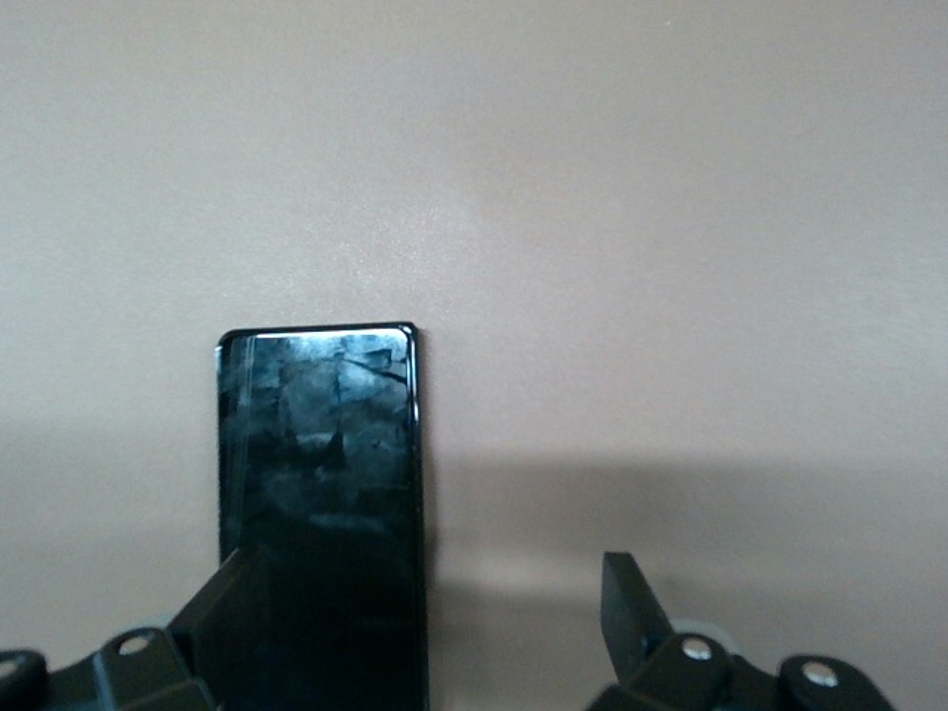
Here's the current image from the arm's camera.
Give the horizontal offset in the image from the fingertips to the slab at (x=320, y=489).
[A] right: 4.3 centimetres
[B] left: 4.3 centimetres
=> B
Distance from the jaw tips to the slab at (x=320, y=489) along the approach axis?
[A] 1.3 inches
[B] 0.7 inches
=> A
